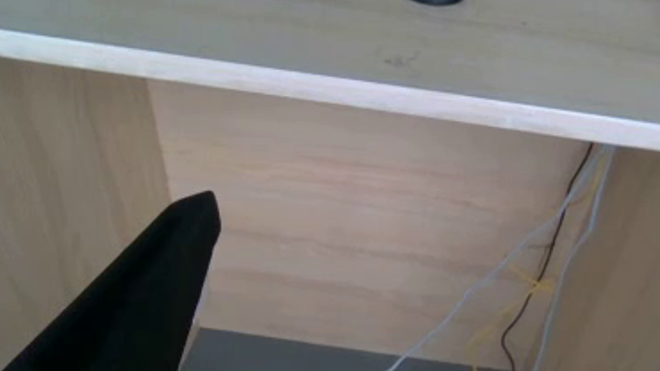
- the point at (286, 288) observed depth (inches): 45.8
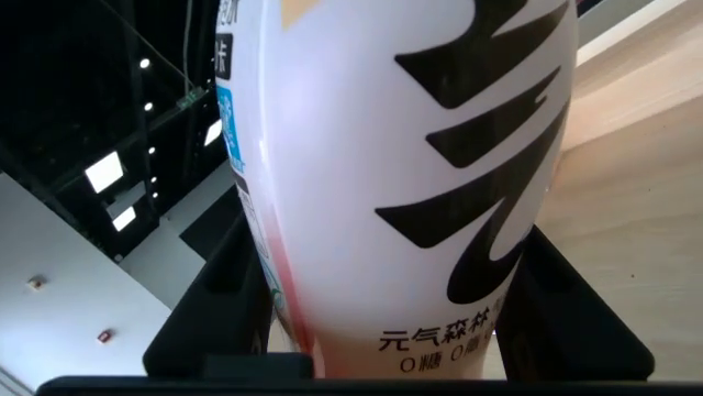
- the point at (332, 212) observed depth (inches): 2.4
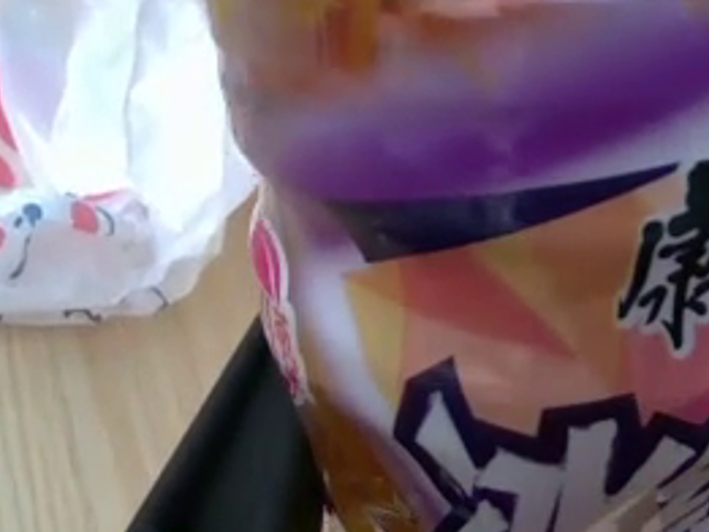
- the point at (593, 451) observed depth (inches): 2.9
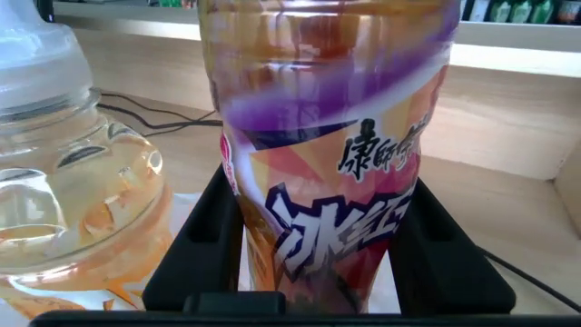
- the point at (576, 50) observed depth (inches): 9.2
